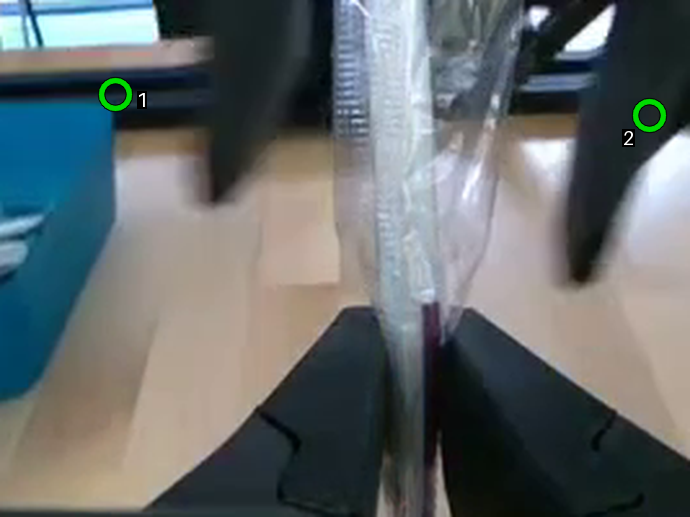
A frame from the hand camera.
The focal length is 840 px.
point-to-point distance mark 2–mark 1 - 0.572 m
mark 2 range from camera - 0.105 m
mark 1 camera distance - 0.624 m
